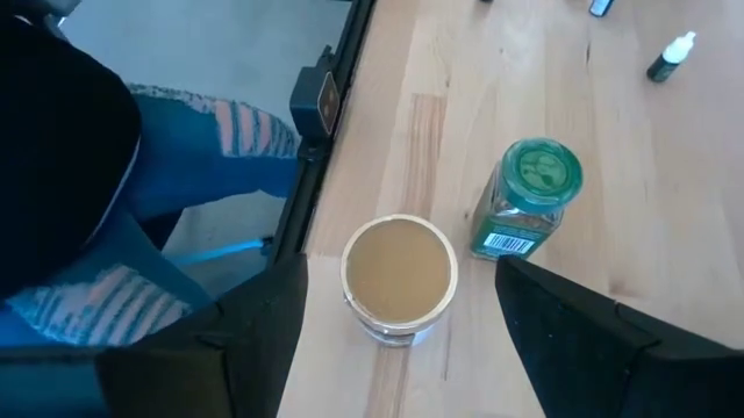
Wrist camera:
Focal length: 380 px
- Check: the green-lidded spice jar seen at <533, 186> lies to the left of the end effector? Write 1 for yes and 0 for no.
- 0
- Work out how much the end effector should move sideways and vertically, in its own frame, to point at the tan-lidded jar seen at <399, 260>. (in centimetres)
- 0.4 centimetres right and 3.7 centimetres down
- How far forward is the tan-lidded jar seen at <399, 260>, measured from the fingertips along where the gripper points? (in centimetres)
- approximately 7.3 centimetres
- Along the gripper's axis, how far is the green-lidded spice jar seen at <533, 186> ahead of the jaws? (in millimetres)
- approximately 100 millimetres
